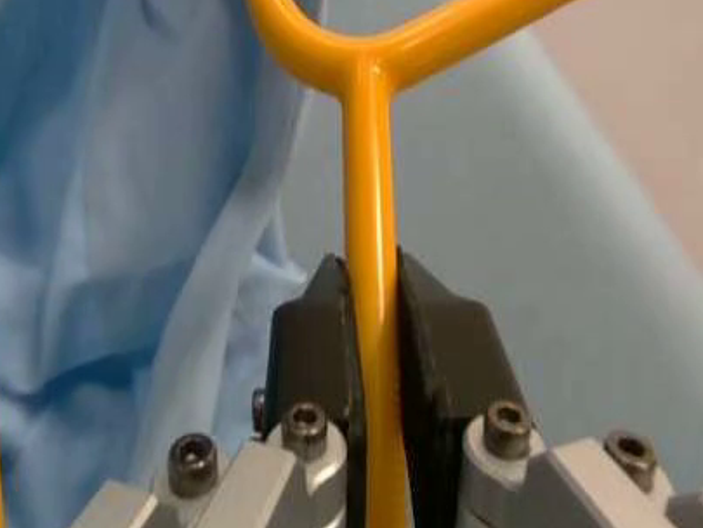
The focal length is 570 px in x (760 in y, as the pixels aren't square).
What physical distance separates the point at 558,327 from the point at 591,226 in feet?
0.219

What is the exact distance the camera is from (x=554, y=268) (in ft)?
1.561

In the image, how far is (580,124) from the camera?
509 millimetres

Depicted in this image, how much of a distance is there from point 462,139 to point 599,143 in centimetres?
12.4

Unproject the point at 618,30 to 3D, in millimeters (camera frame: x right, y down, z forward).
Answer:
(257, -168, 568)

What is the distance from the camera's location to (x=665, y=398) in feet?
1.502

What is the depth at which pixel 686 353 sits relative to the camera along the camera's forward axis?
1.506ft

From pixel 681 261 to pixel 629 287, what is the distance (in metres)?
0.063

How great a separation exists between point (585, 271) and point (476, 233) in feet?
0.295

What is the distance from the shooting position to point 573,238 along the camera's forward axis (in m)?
0.474

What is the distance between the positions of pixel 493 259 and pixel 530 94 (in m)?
0.110

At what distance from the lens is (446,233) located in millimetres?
493

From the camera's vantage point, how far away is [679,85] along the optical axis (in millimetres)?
558

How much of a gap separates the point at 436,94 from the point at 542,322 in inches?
6.63

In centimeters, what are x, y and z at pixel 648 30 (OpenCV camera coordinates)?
(28.1, -16.6, 56.1)

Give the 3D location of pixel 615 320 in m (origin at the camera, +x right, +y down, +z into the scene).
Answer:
(0.212, 0.035, 0.467)

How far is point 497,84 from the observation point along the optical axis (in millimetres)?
488

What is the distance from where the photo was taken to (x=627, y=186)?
0.502 m
